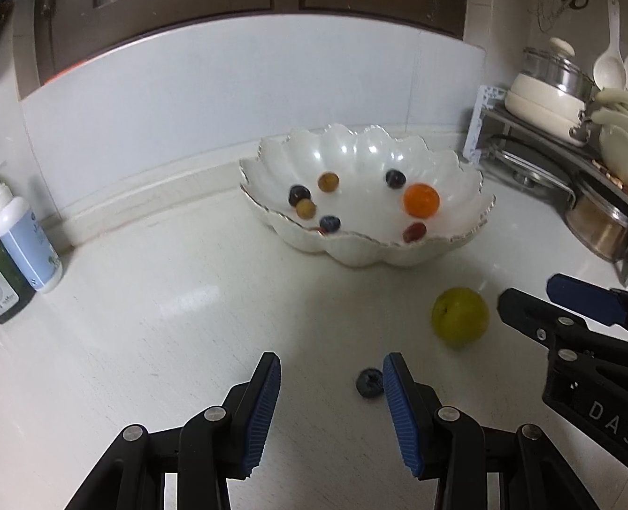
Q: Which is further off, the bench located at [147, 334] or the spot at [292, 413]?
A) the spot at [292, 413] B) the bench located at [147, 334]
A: B
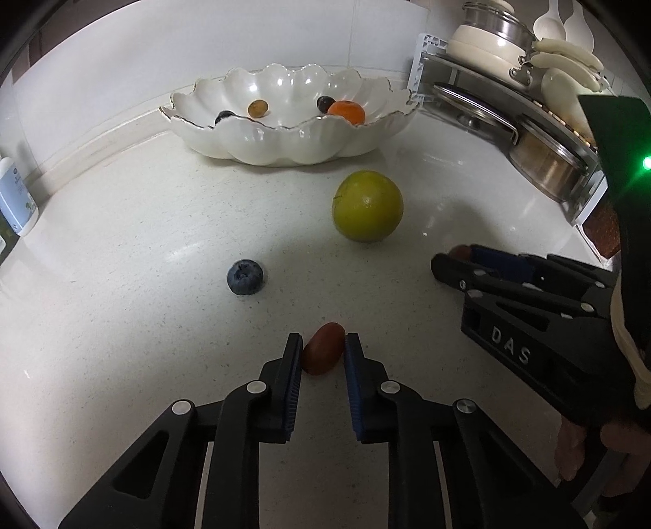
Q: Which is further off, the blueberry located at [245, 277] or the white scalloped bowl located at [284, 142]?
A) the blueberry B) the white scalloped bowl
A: B
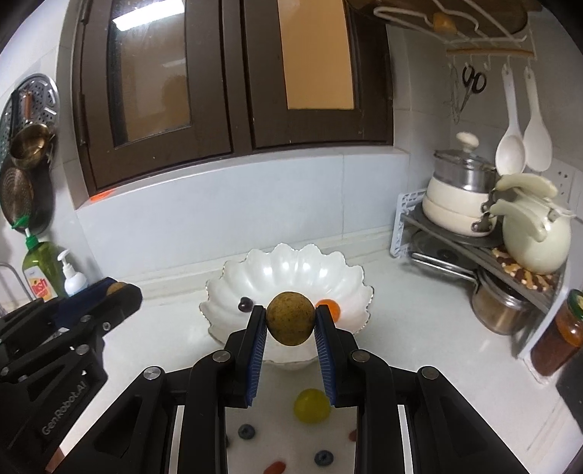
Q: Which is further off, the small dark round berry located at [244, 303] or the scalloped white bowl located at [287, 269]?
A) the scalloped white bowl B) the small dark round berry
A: A
